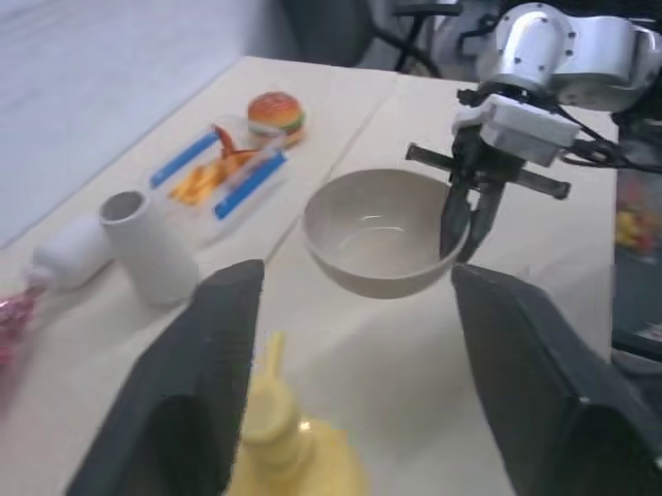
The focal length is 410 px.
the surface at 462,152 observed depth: 29.8 centimeters.
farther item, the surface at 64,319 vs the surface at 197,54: The surface at 197,54.
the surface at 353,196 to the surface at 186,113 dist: 54.7 centimeters.
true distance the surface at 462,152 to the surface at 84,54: 59.4 centimeters.
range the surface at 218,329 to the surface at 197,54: 83.3 centimeters.
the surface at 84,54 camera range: 60.2 centimeters.
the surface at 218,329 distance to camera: 7.2 centimeters.
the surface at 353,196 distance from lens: 35.9 centimeters.
